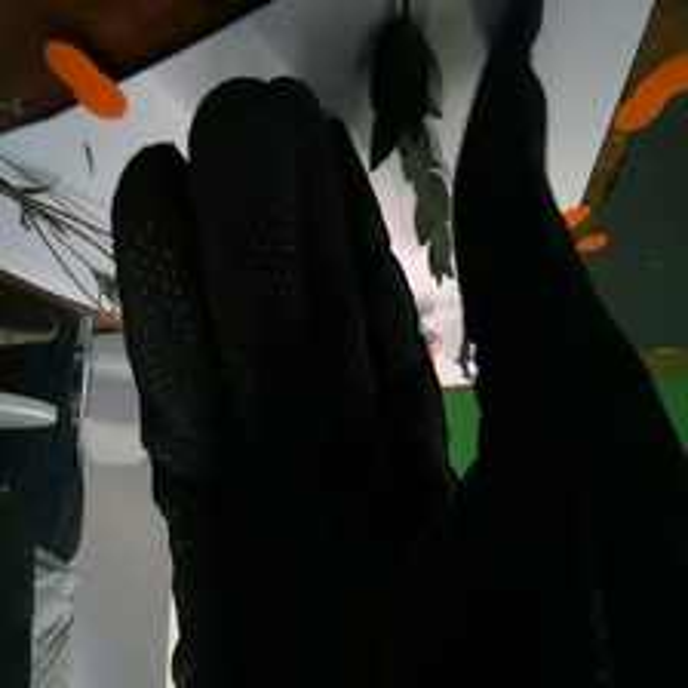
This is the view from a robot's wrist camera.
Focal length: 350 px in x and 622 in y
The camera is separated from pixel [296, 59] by 10.3 cm.
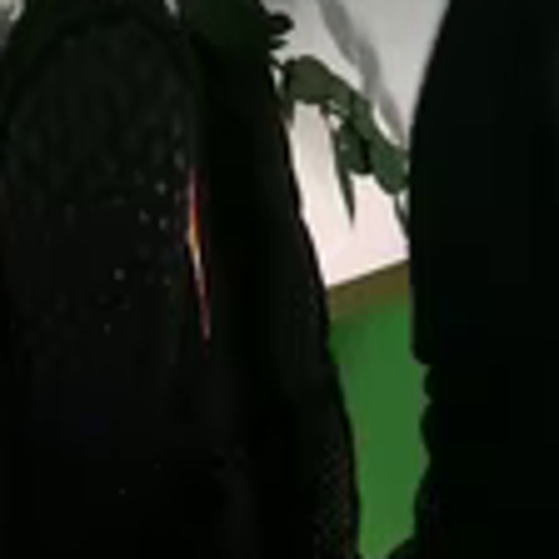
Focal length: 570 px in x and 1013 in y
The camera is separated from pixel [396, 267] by 30.7 cm.
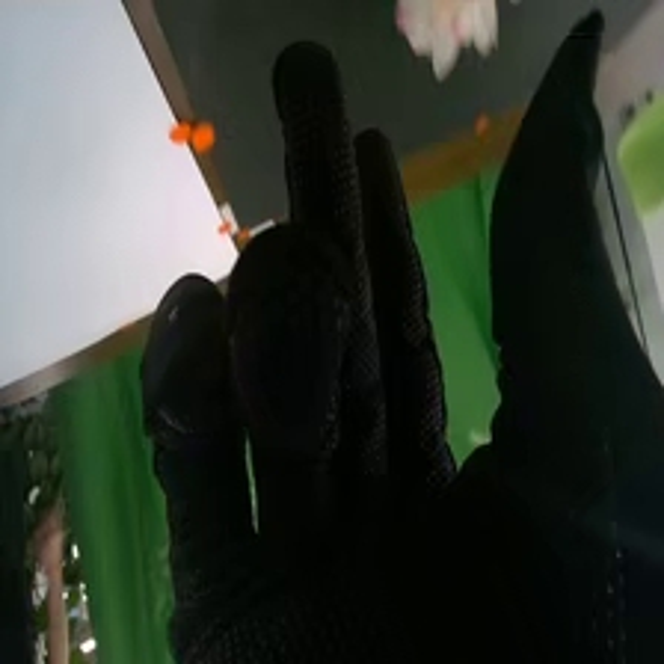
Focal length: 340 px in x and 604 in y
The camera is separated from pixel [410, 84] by 25.7 cm.
